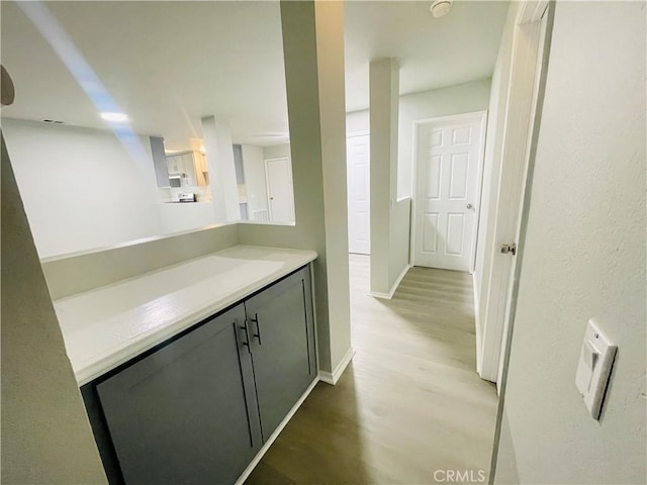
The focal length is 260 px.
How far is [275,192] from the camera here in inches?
269

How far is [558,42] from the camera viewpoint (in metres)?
0.58

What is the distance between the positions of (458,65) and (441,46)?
49 cm

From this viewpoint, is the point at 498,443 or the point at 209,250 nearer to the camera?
the point at 498,443

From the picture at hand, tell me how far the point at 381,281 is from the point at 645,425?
2.62 meters

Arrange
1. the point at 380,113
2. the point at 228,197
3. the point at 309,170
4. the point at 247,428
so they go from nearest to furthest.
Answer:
the point at 247,428
the point at 309,170
the point at 380,113
the point at 228,197

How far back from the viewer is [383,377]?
178cm

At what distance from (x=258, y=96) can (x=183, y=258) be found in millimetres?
2516

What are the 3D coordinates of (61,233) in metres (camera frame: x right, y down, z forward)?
(-3.88, -0.13, 3.92)

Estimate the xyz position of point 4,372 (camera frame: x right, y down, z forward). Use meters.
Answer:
(-0.46, 0.19, 0.38)

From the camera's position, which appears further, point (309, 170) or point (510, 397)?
point (309, 170)

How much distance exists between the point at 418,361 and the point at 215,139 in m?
3.95

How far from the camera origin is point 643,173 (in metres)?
0.31

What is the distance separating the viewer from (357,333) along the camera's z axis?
7.46 feet

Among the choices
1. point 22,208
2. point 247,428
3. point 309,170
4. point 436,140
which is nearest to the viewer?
point 22,208

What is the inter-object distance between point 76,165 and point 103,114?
1120 millimetres

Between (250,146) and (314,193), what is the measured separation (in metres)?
5.66

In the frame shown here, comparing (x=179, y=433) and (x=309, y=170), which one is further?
(x=309, y=170)

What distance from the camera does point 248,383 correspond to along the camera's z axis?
1.15 metres

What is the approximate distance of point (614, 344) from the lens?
349mm

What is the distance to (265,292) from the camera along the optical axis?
1.21m

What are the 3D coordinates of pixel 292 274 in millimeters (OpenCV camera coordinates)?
(-163, 168, 1398)

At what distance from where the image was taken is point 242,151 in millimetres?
6324
